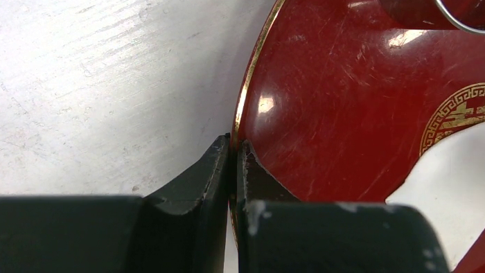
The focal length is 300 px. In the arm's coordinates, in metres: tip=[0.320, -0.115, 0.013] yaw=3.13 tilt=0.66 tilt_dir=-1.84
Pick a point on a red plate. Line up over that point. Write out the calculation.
Red plate: at (363, 87)
Where the gripper would land: (233, 143)
Gap right in the image ≈ 0.069 m
Gap up in the image ≈ 0.027 m
Image right, in the arm's axes = (cos(yaw), sin(yaw)) = (cos(3.13), sin(3.13)) = (-1.000, 0.012)
Image up, in the arm's axes = (-sin(yaw), cos(yaw)) = (-0.012, -1.000)
Move = gap right × image right + gap up × image up = 0.069 × (-1.000, 0.012) + 0.027 × (-0.012, -1.000) = (-0.069, -0.026) m
Goal = tip + move = (0.320, -0.115) + (-0.069, -0.026) = (0.251, -0.141) m
Length of the move = √((-0.069)² + (-0.026)²) = 0.074 m
Already lined up (within 0.02 m)? 0.074 ≥ 0.02, so no
